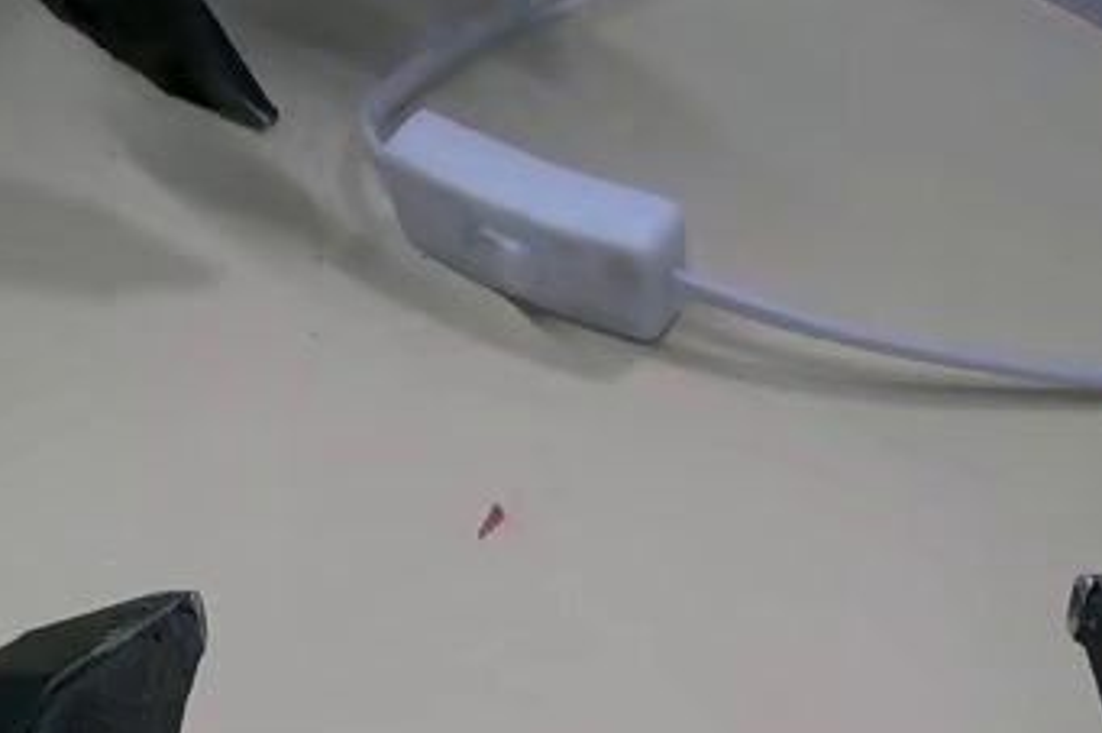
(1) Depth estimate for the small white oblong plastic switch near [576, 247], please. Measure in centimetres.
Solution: 21.9 centimetres
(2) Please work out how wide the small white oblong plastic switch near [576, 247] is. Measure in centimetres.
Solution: 2.5 centimetres
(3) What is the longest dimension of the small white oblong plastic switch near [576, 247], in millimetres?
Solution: 58 millimetres
